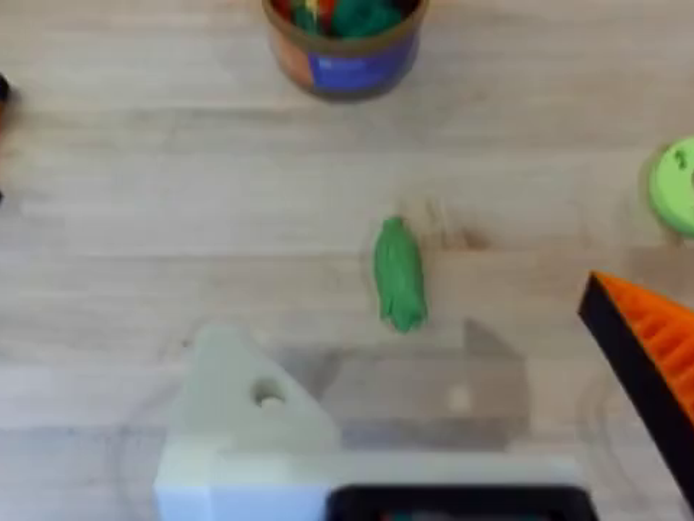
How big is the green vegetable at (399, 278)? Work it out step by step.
Actual size ≈ 9.2 cm
Edges: (391, 217), (406, 332)
Size in pixels = √((406 - 391)² + (332 - 217)²) = 116 px
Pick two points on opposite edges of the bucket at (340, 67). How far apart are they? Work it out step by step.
Actual size ≈ 11.6 cm
Edges: (273, 49), (415, 49)
Size in pixels = 415 - 273 = 142 px
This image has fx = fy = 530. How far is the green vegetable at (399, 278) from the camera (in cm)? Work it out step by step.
Depth = focal length · actual size / size in pixels = 530 · 9.2 / 116 = 42.0 cm
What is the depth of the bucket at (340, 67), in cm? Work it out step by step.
Depth = focal length · actual size / size in pixels = 530 · 11.6 / 142 = 43.3 cm
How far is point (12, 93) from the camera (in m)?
0.478
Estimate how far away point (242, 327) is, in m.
0.426
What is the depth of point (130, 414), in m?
0.411
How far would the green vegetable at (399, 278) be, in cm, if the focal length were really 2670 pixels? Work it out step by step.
Depth = focal length · actual size / size in pixels = 2670 · 9.2 / 116 = 211.8 cm
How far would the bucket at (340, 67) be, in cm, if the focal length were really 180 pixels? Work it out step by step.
Depth = focal length · actual size / size in pixels = 180 · 11.6 / 142 = 14.7 cm
